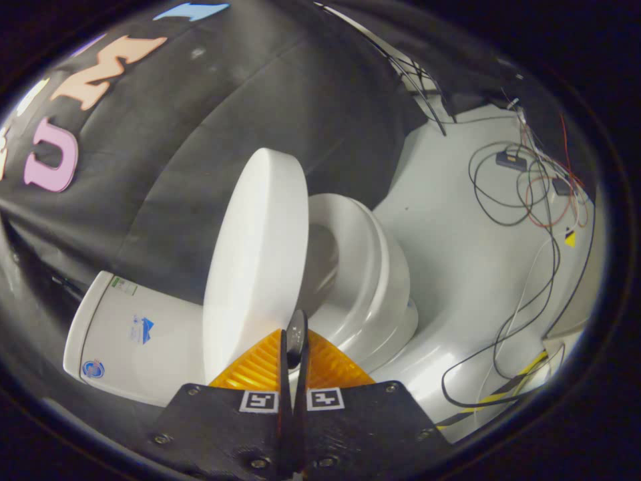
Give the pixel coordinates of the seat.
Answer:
(356, 268)

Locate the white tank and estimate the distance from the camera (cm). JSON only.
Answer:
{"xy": [139, 333], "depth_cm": 29.1}

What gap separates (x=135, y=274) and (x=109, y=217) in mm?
293

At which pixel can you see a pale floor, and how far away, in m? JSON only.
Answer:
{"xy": [460, 268], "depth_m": 0.417}

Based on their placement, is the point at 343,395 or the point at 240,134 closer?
the point at 343,395

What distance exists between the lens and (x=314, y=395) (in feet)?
0.21

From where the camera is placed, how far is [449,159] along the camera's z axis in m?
0.57

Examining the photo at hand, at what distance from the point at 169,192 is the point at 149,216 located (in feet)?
0.40

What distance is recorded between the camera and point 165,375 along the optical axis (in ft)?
0.85

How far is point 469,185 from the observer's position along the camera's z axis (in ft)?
1.59

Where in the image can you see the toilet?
(373, 294)

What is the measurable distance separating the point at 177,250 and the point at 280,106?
62.5 centimetres

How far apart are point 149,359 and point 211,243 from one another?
48.7cm

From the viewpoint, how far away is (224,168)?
54.6 centimetres

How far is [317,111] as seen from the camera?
0.53 metres

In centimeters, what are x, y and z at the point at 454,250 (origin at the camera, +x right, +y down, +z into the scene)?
(31.9, 2.2, 45.0)

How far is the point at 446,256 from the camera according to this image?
1.506 ft

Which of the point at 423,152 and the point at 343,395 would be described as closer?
the point at 343,395

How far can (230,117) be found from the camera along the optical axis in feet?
1.52

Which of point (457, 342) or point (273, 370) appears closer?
point (273, 370)

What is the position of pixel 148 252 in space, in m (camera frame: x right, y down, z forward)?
(-0.601, 0.044, 0.599)
